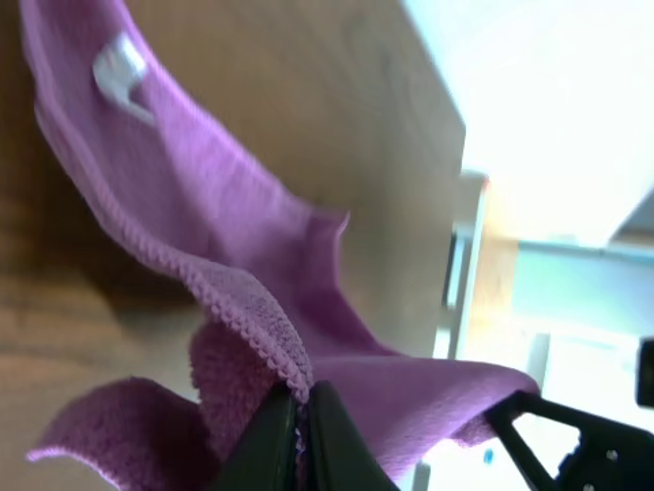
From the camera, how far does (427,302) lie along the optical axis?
779mm

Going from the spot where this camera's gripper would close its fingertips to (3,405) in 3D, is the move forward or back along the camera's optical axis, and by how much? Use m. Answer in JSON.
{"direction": "forward", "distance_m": 0.065}

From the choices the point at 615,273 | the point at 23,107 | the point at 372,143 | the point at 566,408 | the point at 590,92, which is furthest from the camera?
the point at 615,273

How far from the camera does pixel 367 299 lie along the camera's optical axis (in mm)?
506

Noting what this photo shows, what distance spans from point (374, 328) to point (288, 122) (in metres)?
0.31

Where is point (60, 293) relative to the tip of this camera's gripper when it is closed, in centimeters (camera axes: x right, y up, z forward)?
(-10.3, 1.4, 8.0)

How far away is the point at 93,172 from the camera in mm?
170

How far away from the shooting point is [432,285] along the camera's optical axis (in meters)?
0.79

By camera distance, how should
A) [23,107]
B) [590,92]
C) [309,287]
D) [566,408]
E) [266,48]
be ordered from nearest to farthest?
[23,107]
[566,408]
[266,48]
[309,287]
[590,92]

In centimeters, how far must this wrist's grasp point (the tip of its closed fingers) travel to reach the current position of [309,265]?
24.2

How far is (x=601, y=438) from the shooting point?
23.4 centimetres

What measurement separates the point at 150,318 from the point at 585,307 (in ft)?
9.31

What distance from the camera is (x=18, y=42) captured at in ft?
0.49

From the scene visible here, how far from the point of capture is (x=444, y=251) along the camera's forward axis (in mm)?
850

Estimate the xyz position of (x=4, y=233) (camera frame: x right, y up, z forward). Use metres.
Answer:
(-0.117, 0.004, 0.153)

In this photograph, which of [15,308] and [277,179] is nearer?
[15,308]

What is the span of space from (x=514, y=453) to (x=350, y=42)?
12.98 inches

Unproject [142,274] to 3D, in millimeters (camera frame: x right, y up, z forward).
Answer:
(-91, -14, 213)

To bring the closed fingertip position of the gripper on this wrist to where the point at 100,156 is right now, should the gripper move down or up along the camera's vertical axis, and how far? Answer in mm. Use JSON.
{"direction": "up", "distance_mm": 71}

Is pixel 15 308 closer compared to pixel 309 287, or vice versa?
pixel 15 308

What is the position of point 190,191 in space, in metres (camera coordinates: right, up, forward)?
(-0.073, 0.029, 0.231)

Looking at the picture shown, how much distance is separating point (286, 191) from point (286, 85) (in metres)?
0.07

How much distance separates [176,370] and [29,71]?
163 mm

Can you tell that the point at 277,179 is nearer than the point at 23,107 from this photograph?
No

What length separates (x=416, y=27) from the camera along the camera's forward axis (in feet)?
1.74

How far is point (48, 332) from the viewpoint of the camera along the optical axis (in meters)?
0.17

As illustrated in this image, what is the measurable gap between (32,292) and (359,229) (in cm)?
32.9
